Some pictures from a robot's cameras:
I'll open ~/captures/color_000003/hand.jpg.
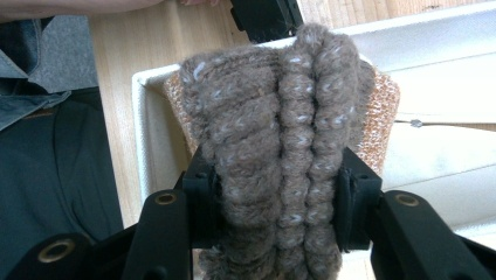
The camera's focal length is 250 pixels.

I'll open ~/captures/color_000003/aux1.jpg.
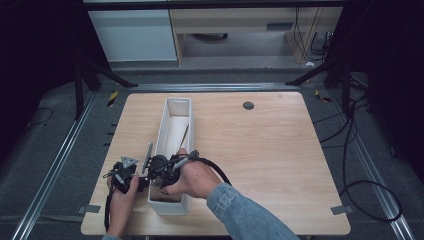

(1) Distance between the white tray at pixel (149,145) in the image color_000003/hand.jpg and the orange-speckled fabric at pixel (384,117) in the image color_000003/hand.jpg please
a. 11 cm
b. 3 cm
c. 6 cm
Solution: a.
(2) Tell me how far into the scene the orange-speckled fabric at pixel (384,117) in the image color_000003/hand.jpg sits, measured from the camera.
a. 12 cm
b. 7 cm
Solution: a.
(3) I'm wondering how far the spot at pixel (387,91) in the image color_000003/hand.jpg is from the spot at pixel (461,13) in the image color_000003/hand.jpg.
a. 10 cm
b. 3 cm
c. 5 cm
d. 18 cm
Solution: c.
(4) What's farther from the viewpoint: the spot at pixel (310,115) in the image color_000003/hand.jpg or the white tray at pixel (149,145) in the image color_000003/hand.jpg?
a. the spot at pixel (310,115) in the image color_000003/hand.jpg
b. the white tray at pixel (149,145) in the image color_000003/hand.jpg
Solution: b.
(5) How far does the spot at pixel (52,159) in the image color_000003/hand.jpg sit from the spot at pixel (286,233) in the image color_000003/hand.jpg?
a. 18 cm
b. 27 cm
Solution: b.
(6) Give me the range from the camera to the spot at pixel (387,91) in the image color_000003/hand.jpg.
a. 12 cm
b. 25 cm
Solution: a.
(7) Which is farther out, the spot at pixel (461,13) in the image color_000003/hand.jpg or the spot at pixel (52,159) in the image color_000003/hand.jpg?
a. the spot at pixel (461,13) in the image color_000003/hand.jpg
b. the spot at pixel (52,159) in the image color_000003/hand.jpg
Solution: b.
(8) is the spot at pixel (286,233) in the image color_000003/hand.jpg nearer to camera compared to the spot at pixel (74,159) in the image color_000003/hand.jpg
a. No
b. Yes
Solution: b.
